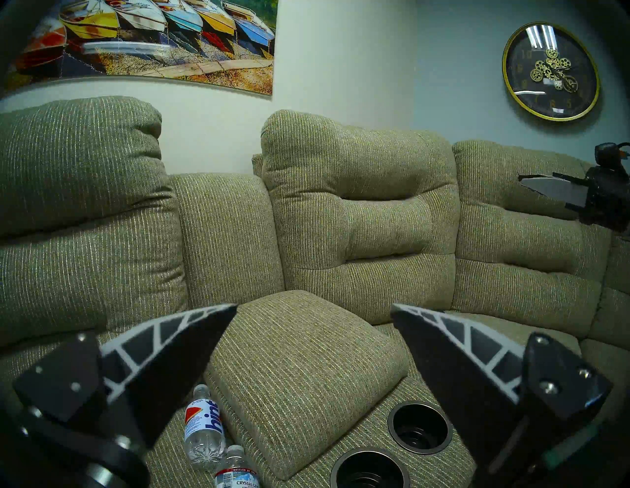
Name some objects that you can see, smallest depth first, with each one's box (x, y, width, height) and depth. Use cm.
black cup holder: [330, 448, 80, 40]; 30.2 cm
clear plastic water bottle: [184, 384, 41, 89]; 31.6 cm
black cup holder: [388, 401, 65, 54]; 36.8 cm
beige fabric sofa: [0, 97, 630, 391]; 70.3 cm
colorful boat painting: [222, 1, 53, 36]; 74.2 cm

